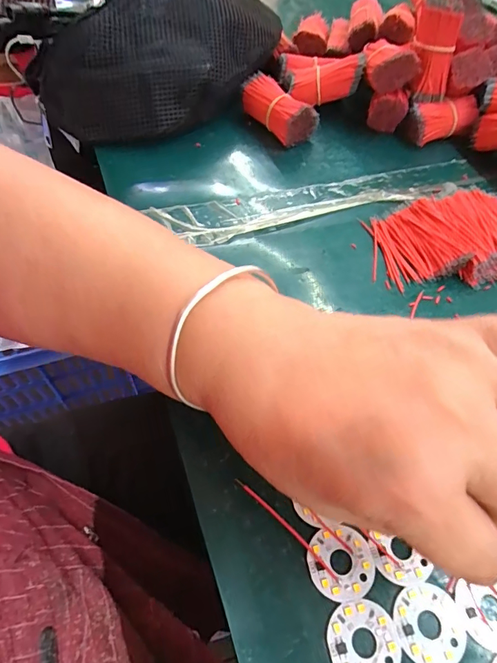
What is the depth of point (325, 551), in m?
0.190
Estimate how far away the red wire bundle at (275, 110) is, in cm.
37.9
